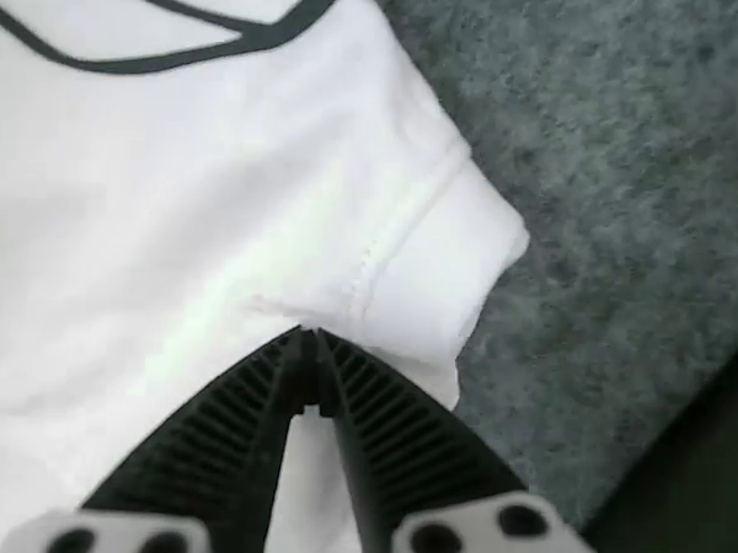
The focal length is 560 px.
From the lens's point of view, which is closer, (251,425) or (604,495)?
(251,425)

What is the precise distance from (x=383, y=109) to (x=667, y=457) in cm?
12.8

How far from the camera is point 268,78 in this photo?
0.117 meters

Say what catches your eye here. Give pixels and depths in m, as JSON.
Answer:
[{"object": "dark green shirt", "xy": [707, 486], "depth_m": 0.158}, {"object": "white shirt", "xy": [214, 204], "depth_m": 0.124}]

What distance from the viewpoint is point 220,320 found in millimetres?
132

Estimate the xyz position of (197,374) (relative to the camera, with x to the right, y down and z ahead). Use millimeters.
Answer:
(-42, 24, 135)

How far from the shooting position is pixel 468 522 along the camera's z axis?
2.96 inches

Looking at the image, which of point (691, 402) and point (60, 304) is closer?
point (60, 304)

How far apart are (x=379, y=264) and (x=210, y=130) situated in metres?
0.047

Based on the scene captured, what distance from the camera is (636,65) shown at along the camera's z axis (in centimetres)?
13.0

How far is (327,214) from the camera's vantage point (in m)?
0.124

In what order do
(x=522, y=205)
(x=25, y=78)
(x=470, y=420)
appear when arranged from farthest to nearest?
(x=470, y=420), (x=522, y=205), (x=25, y=78)

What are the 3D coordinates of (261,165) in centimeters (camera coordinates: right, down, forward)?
(-2.3, -2.4, 12.0)

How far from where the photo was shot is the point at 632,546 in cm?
16.5

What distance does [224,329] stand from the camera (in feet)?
0.435

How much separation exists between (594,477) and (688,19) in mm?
126

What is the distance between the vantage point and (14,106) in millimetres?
117

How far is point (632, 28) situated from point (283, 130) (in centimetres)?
8.2
